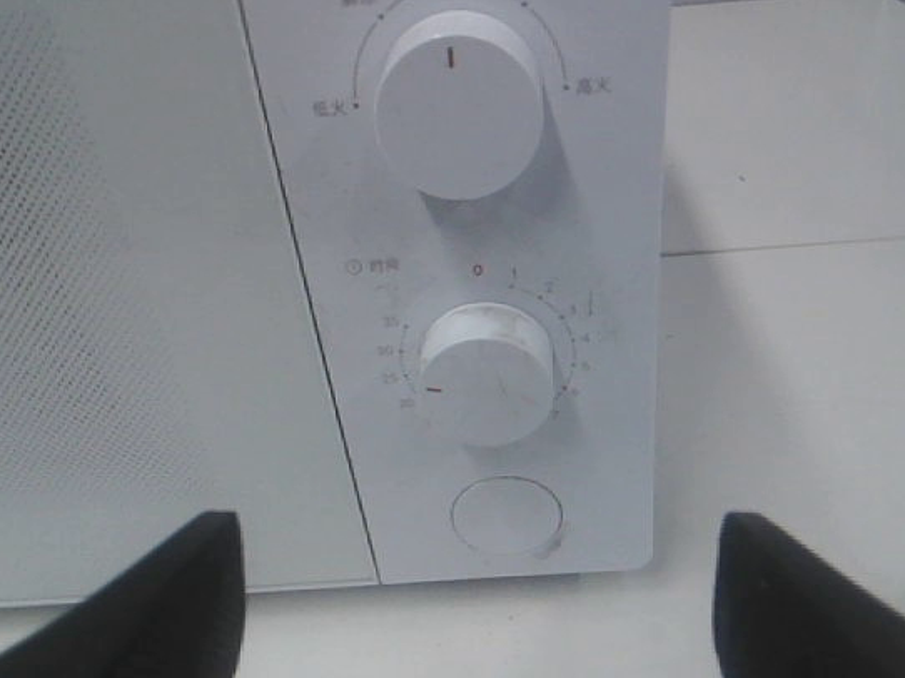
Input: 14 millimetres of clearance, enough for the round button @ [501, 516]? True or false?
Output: false
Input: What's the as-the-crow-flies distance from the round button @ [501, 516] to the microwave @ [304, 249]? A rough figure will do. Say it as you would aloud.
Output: one hundred eight millimetres
